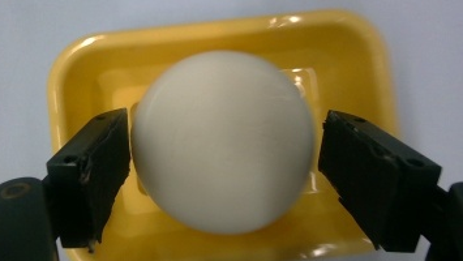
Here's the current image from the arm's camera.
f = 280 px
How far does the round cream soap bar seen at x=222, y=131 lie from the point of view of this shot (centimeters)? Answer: 9.1
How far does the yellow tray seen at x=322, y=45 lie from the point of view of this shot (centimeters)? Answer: 11.5
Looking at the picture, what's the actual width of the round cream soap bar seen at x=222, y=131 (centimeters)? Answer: 5.9
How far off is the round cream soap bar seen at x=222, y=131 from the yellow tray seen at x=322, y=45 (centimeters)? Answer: 5.9
